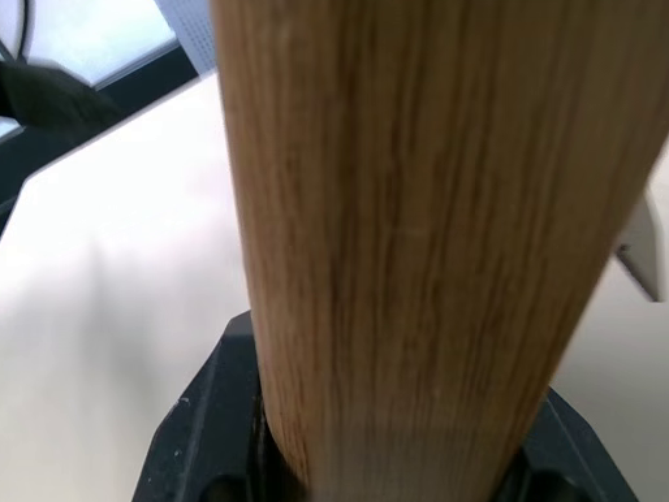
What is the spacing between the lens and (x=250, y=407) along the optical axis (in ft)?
0.201

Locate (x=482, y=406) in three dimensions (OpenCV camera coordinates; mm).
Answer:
(16, 17, 55)

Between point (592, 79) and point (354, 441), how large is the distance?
0.042 meters

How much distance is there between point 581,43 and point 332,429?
0.043 meters

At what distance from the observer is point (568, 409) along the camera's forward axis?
69 millimetres

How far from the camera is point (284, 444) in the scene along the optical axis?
0.194 ft

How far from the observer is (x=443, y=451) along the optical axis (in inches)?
2.26

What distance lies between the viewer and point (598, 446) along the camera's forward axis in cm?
6.5

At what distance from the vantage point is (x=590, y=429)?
67 millimetres

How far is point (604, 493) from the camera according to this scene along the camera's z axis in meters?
0.058

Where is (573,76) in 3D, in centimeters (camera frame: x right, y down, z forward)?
(1.8, -1.4, 4.1)

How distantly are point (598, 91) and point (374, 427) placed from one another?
3.9 centimetres

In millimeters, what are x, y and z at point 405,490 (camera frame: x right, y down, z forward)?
(8, 29, 61)

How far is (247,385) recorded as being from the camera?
64 mm

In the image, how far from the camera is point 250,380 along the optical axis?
6.5cm
